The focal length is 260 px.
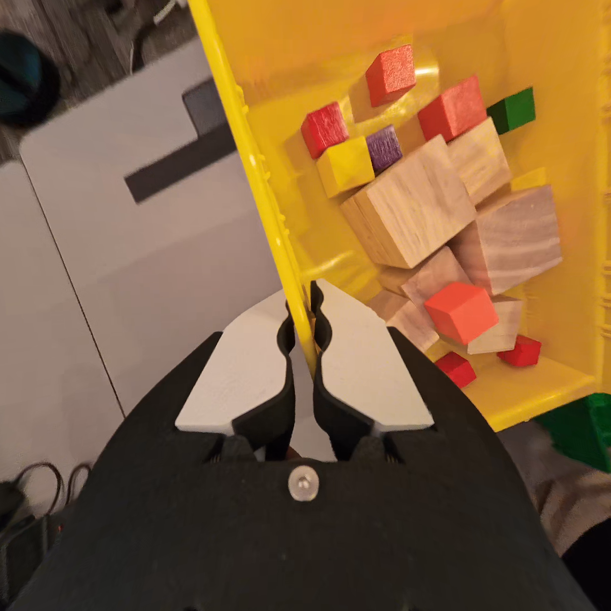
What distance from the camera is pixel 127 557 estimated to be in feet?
0.13

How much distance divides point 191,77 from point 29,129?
1420 mm

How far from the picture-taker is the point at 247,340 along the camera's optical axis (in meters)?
0.09

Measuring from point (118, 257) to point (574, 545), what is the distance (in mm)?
727

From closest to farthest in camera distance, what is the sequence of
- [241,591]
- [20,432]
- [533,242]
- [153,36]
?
[241,591] < [533,242] < [20,432] < [153,36]

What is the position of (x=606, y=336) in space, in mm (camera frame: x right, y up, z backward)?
(203, -21, -173)

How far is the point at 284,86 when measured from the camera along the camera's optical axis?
0.509 ft

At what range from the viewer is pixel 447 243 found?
174 mm

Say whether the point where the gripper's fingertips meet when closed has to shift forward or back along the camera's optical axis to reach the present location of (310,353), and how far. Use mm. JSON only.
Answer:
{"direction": "back", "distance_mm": 37}

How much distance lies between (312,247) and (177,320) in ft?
0.93

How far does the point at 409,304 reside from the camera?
0.17 metres

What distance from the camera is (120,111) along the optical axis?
39.1 cm

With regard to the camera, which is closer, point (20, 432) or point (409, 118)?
point (409, 118)

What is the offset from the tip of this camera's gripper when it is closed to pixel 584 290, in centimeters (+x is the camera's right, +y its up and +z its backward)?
(19.2, 0.0, -3.4)

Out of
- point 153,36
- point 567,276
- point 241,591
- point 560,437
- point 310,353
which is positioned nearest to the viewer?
point 241,591

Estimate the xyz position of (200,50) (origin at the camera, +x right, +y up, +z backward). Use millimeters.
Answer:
(-156, 379, -381)

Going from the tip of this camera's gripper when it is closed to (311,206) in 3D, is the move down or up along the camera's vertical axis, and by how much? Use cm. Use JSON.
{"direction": "up", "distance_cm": 5.6}

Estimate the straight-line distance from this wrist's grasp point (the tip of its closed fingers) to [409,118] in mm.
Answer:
136

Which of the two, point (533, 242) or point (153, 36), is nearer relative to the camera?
point (533, 242)

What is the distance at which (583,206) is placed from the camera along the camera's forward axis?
16.5 cm

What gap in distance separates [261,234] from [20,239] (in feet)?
1.28

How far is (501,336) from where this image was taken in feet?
0.61

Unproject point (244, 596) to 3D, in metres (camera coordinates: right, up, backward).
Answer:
(-0.009, -0.042, -0.037)

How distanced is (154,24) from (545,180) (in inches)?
67.84

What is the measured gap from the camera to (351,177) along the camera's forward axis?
0.500 ft

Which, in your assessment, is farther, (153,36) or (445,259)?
(153,36)
